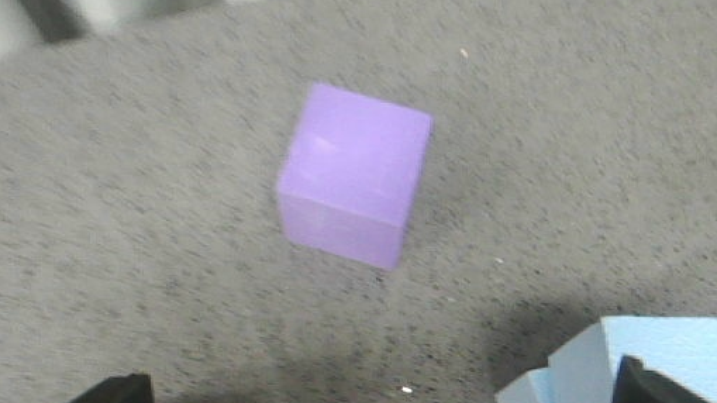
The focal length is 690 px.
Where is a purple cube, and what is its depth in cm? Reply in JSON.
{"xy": [347, 183], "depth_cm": 30.8}
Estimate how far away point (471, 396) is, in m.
0.338
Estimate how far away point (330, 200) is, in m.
0.304
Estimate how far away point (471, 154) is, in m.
0.387
